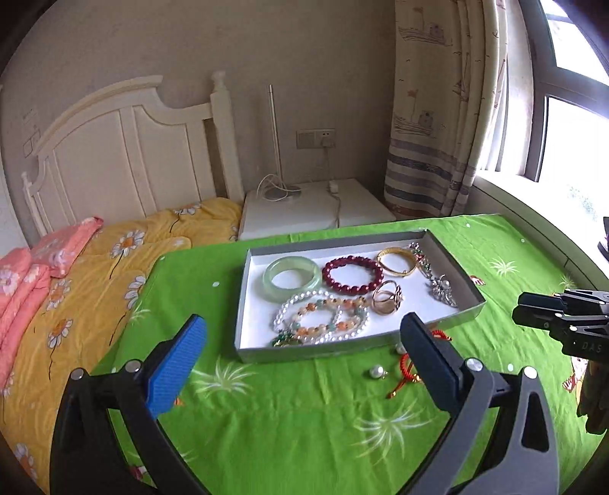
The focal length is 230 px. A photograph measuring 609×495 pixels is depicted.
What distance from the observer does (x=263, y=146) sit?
944 mm

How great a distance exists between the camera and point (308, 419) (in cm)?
17.3

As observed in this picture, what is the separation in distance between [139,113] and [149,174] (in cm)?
29.7

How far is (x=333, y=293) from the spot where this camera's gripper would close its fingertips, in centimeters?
17.4

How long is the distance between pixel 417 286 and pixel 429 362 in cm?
24.4

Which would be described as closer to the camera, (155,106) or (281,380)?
(281,380)

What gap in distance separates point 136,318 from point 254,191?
83.3 cm

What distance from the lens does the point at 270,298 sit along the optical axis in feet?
0.976

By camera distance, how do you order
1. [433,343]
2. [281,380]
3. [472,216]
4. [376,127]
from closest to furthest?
[433,343]
[281,380]
[472,216]
[376,127]

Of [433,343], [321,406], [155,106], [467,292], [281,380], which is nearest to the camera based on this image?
[433,343]

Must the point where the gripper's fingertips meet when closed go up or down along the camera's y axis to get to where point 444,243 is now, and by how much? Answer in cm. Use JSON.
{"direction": "up", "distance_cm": 4.7}

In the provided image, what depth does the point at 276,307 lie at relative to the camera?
28.5 cm

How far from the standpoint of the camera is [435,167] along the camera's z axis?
0.717 meters

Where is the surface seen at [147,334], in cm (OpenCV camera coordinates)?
(-21.0, 11.2, 25.0)

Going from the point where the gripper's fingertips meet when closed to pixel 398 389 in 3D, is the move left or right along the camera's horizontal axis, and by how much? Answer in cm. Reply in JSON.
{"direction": "right", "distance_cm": 9.3}

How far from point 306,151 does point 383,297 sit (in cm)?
86.8

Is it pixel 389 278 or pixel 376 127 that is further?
pixel 376 127

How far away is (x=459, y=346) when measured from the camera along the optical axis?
0.211 metres

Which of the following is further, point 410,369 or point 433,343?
point 410,369

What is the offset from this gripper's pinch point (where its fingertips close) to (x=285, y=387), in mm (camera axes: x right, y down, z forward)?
(-17, 99, 71)

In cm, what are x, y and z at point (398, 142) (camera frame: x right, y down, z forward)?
(34.7, -39.6, 74.4)

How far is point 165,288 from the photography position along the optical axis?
32.5 cm

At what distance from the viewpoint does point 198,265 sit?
0.365 meters

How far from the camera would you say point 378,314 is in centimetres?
26.5

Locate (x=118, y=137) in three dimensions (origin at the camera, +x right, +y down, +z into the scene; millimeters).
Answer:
(-851, -519, 729)

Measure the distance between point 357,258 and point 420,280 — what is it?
9.9 cm

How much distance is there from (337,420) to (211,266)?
0.293 meters
